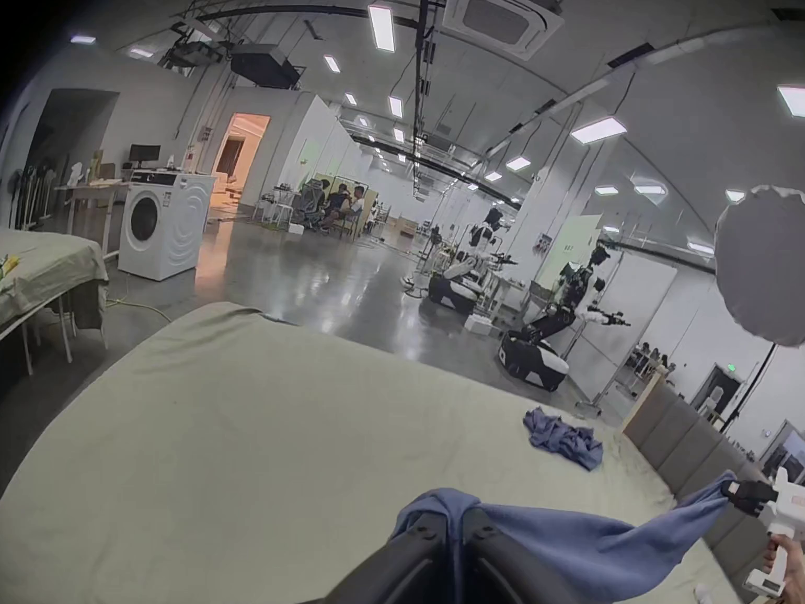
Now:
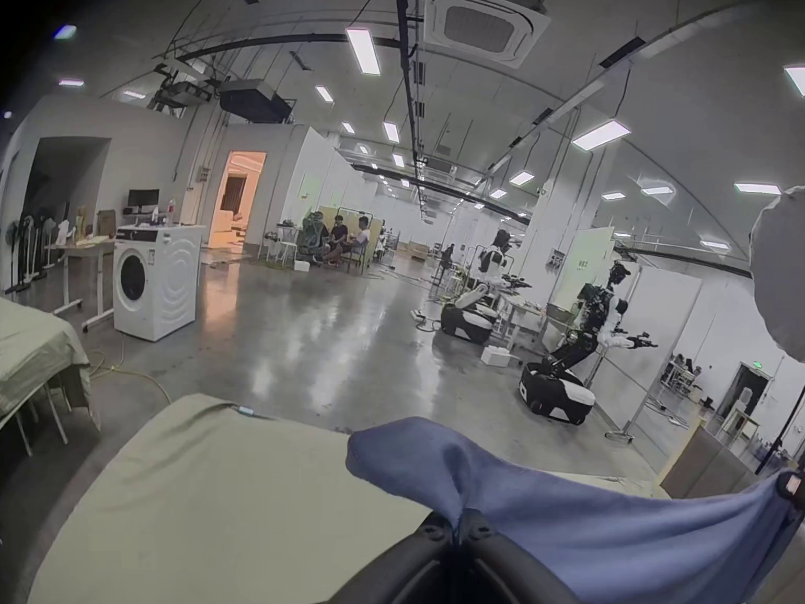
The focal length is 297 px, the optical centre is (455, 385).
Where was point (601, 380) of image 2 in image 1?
[576, 355]
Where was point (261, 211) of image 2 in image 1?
[259, 173]
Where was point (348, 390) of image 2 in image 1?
[342, 337]
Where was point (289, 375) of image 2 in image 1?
[288, 320]
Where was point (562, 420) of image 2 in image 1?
[537, 385]
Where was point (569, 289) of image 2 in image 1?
[553, 270]
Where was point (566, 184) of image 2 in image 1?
[560, 173]
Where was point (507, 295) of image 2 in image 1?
[494, 270]
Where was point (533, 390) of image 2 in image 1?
[511, 354]
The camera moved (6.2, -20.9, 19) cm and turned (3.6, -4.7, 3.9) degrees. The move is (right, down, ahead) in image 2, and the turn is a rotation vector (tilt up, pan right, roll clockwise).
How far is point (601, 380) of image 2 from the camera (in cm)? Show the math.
Same point in image 1: (576, 355)
Lens distortion: too large to triangulate
Depth ≈ 331.4 cm
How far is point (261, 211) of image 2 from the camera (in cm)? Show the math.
Same point in image 1: (259, 173)
Lens distortion: too large to triangulate
Depth ≈ 479.3 cm
